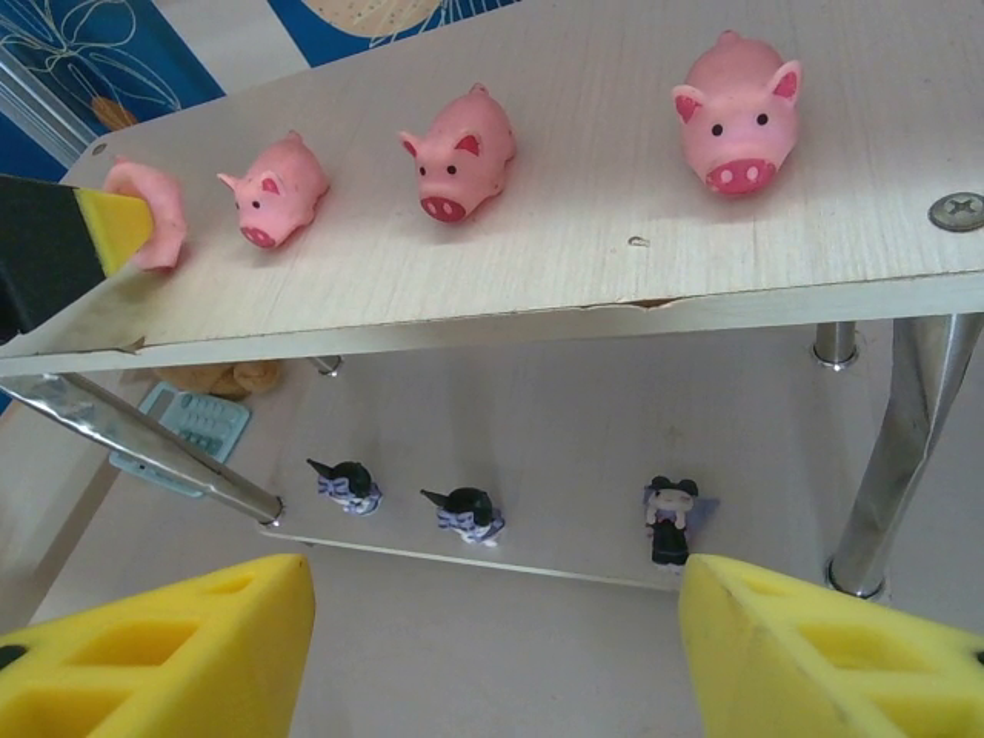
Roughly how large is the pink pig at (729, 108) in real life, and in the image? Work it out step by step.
Actual size ≈ 3.5 cm
Opposite edges: (686, 80), (790, 149)
Apparent size = sqrt((790 - 686)^2 + (149 - 80)^2) = 125 px
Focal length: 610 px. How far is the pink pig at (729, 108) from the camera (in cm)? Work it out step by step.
Distance from the camera = focal length * actual size / apparent size = 610 * 3.5 / 125 = 17.1 cm
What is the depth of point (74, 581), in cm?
69.5
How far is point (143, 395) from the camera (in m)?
0.850
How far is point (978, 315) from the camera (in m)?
0.157
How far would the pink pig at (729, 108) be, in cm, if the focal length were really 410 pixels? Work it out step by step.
Distance from the camera = focal length * actual size / apparent size = 410 * 3.5 / 125 = 11.5 cm
